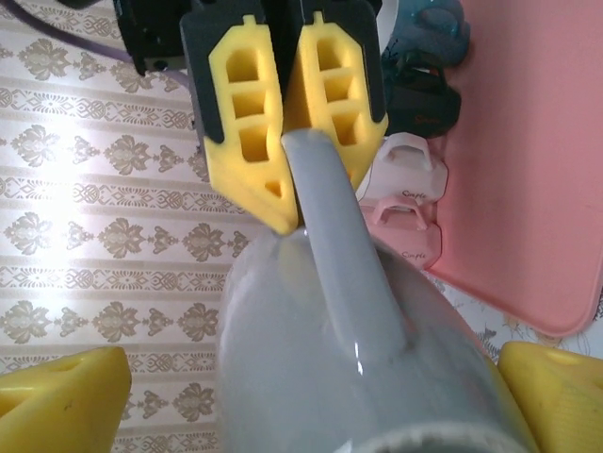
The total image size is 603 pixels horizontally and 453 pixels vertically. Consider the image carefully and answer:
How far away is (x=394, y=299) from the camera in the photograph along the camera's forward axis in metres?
0.075

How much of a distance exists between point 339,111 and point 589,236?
0.868 feet

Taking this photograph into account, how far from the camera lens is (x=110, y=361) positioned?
0.086 m

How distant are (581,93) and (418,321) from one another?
1.045ft

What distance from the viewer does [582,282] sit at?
0.280m

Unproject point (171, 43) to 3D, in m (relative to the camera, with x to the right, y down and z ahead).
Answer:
(-0.051, -0.070, 0.139)

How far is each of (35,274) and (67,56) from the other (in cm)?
36.2

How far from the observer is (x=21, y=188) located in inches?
22.97

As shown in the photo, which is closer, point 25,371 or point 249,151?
point 25,371

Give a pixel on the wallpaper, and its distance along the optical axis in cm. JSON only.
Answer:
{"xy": [85, 235], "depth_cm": 60.6}

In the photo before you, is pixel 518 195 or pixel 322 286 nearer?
pixel 322 286

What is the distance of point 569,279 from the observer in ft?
0.953

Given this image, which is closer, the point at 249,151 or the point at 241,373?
the point at 241,373

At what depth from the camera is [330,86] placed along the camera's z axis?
119 millimetres

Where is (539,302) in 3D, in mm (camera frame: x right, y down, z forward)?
(204, 65, 315)

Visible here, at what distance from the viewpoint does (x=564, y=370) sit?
0.240 ft

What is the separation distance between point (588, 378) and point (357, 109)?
0.302ft

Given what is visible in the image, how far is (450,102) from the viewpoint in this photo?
42.5 cm
